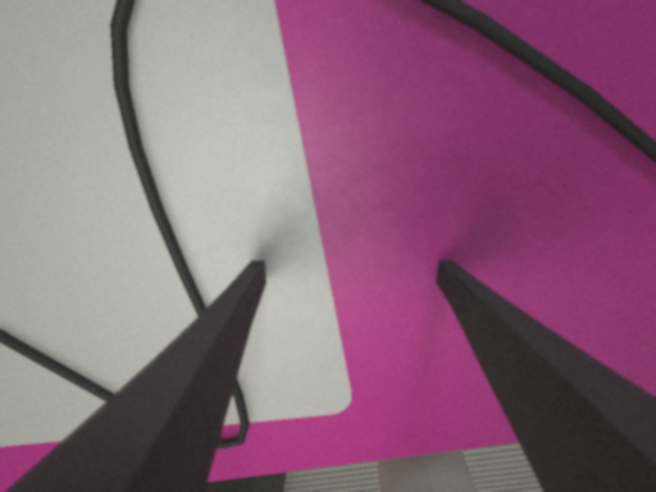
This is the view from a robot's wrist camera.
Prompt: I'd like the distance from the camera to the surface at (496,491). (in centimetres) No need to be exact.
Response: 139 cm.

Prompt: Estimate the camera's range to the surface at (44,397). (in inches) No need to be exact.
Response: 7 in.

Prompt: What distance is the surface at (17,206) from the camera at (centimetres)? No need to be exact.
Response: 14 cm.

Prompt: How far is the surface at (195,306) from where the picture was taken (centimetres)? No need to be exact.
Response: 15 cm.

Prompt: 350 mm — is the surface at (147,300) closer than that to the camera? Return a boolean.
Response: True

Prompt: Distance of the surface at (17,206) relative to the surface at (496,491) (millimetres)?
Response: 1775 mm.

